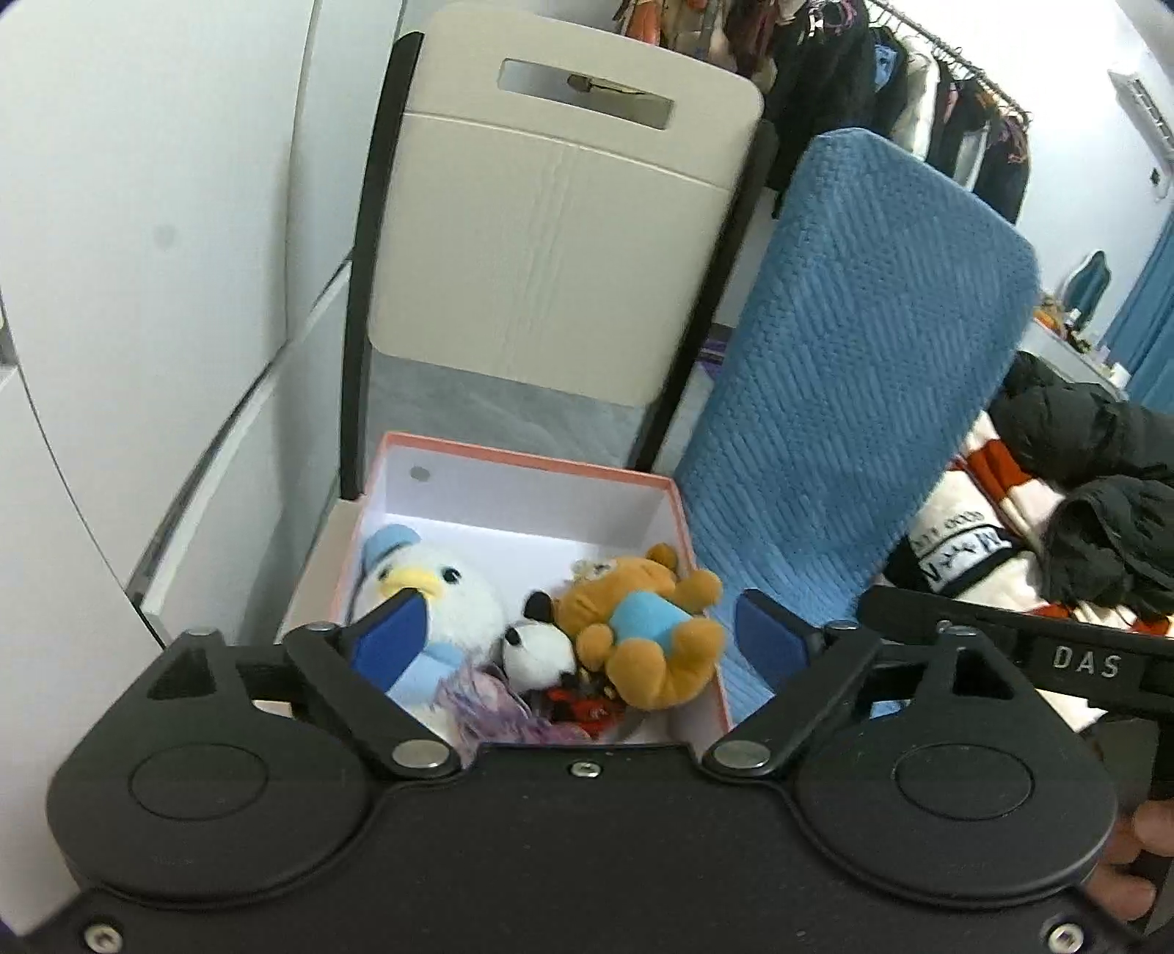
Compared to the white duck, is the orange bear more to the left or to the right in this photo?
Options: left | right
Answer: right
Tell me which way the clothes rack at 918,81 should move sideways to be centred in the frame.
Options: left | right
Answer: left
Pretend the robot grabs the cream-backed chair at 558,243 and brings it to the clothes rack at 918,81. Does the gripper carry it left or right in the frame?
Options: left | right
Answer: right
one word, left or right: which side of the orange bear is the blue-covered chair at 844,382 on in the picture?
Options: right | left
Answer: right
